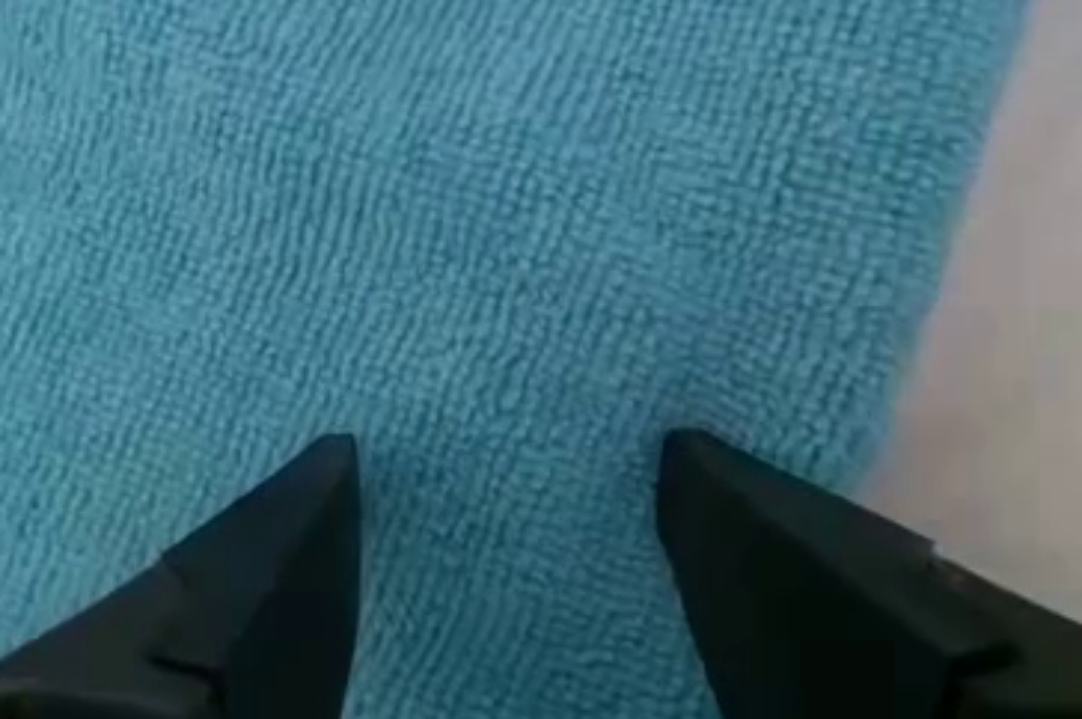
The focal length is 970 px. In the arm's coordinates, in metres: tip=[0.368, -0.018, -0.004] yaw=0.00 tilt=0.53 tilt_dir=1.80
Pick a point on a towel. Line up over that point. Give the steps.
Towel: pixel (390, 111)
Where the gripper would land: (519, 493)
Gap right in the image ≈ -0.015 m
Gap up in the image ≈ 0.049 m
Image right, in the arm's axes = (cos(yaw), sin(yaw)) = (cos(0.00), sin(0.00)) = (1.000, 0.000)
Image up, in the arm's axes = (-sin(yaw), cos(yaw)) = (0.000, 1.000)
Move = gap right * image right + gap up * image up = -0.015 * (1.000, 0.000) + 0.049 * (0.000, 1.000) = (-0.015, 0.049) m
Goal = tip + move = (0.368, -0.018) + (-0.015, 0.049) = (0.353, 0.031) m
Length of the move = sqrt((-0.015)^2 + 0.049^2) = 0.051 m
Lined up before moving (within 0.02 m)? 0.051 >= 0.02, so no
